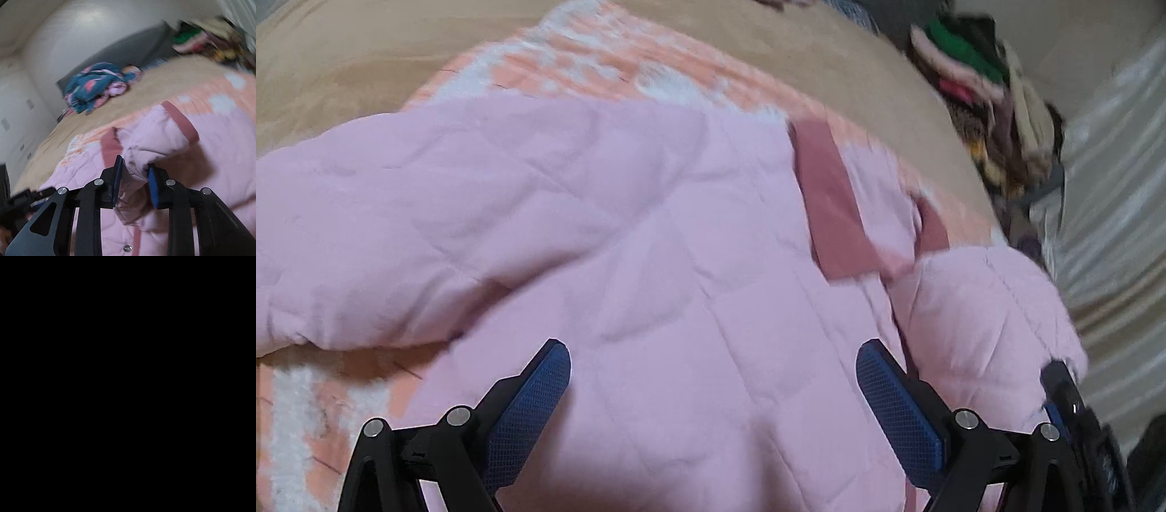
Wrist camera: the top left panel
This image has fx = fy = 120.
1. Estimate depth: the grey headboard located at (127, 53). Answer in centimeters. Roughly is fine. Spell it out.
one hundred fifty-seven centimetres
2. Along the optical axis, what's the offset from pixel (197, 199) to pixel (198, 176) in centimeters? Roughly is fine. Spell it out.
eleven centimetres
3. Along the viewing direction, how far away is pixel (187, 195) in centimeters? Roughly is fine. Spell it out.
six centimetres
